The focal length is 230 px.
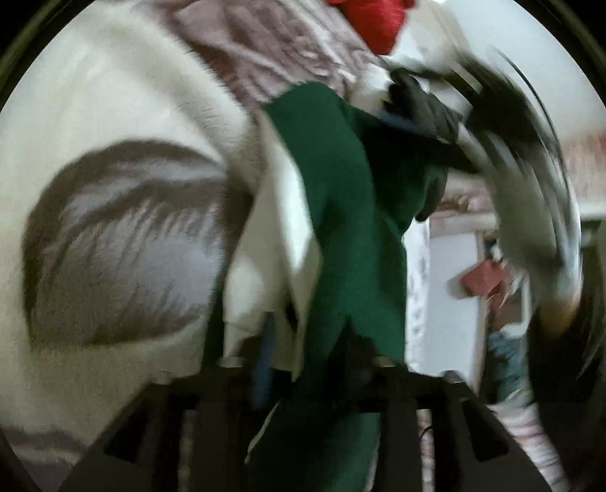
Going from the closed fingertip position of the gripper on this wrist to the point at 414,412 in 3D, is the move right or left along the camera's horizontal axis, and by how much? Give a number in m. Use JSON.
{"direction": "right", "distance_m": 0.032}

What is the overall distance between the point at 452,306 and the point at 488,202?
0.71 meters

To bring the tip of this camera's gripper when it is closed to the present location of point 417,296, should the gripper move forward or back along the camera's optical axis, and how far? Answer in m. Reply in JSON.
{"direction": "forward", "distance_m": 0.403}

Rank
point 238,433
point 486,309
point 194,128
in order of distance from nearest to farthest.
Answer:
point 238,433
point 194,128
point 486,309

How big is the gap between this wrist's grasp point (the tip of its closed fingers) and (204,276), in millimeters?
67

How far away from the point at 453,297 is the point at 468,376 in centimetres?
52.4

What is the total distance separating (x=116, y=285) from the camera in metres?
0.09

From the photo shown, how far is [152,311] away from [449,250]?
1.70 meters

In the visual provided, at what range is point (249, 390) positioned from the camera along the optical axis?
0.06m

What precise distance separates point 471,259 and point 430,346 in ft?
2.09

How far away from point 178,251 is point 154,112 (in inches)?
3.68

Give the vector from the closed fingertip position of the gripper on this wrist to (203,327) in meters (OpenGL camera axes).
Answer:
(-0.063, -0.010, -0.003)

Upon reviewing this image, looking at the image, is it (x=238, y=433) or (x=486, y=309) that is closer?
(x=238, y=433)

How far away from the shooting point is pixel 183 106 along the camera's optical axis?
120mm

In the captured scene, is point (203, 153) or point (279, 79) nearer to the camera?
point (203, 153)

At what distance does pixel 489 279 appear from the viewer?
113.7 cm

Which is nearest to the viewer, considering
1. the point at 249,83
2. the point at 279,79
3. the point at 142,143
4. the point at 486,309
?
the point at 142,143

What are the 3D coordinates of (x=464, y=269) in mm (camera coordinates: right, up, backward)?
(1057, -77, -1272)

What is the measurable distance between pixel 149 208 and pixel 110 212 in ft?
0.08

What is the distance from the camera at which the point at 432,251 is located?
1.49 m

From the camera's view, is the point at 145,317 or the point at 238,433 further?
the point at 145,317

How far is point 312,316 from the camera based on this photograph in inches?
4.48

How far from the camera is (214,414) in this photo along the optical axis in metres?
0.05

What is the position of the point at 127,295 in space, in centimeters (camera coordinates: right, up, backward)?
(-9.5, -2.0, -9.8)

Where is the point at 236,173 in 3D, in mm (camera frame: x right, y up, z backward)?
(-49, 61, -157)

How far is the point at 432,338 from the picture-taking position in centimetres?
124.2

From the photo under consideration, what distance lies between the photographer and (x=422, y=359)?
60.3 centimetres
